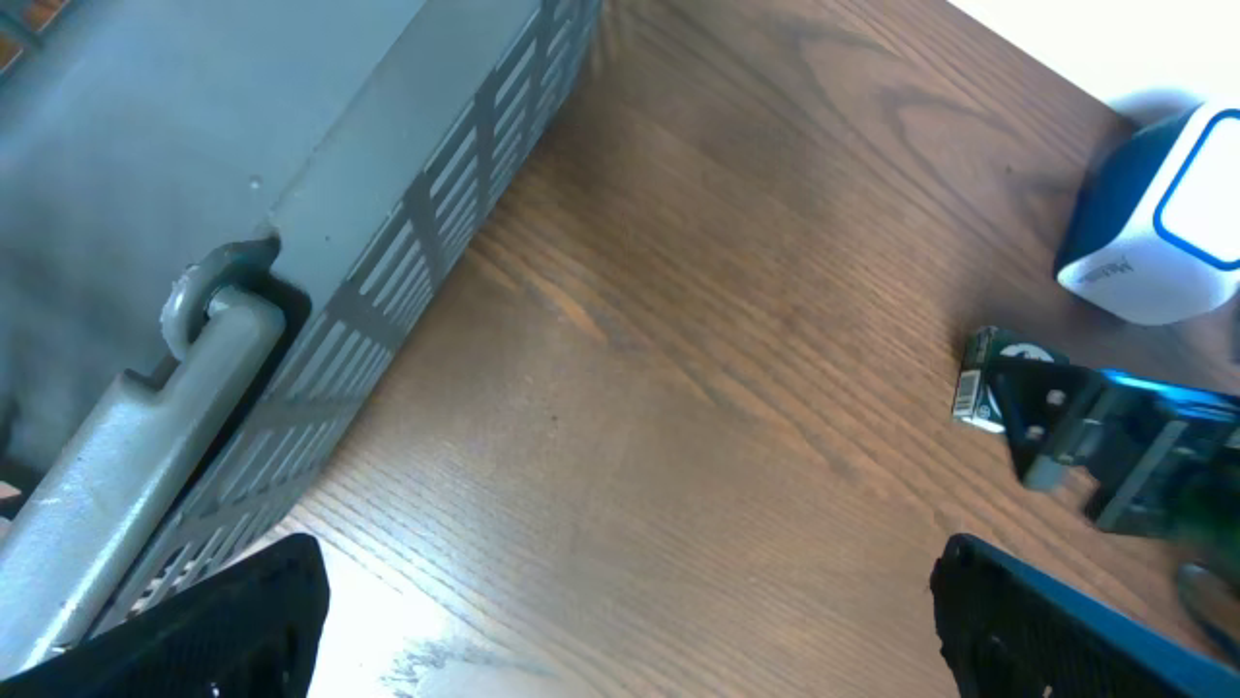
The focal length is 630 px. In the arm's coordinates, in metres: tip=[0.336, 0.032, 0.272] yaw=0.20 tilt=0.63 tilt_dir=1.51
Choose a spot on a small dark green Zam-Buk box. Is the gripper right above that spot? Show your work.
Small dark green Zam-Buk box: pixel (1010, 340)
Spot straight below the gripper: (530, 478)
Offset right in the picture ≈ 0.305 m
Offset up in the picture ≈ 0.090 m
Picture right, in the arm's axes = (cos(yaw), sin(yaw)) = (cos(0.20), sin(0.20)) = (0.980, 0.199)
Picture up, in the arm's axes = (-sin(yaw), cos(yaw)) = (-0.199, 0.980)
Move = offset right · picture right + offset up · picture up = 0.305 · (0.980, 0.199) + 0.090 · (-0.199, 0.980) = (0.281, 0.149) m
Target = tip + move = (0.336, 0.032) + (0.281, 0.149) = (0.617, 0.181) m
Distance to move = √(0.281² + 0.149²) = 0.318 m
Lined up (within 0.02 m)? 0.318 ≥ 0.02, so no
